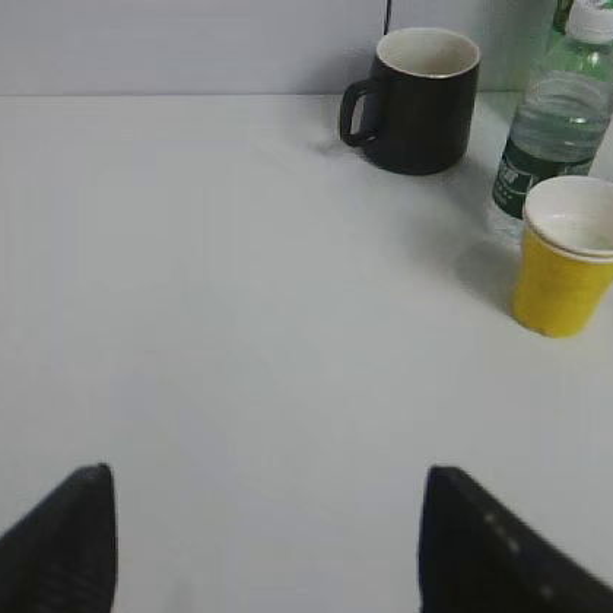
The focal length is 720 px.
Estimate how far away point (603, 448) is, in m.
0.403
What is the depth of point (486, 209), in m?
0.555
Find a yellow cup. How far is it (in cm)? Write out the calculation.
Pixel: (578, 256)
Edge pixels: (575, 334), (594, 179)
Size in the image = sqrt((594 - 575)**2 + (334 - 179)**2) = 156 px
Actual size ~ 9.7 cm
Distance = focal length * actual size / size in the image = 720 * 9.7 / 156 = 44.8 cm
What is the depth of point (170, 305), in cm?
48.4
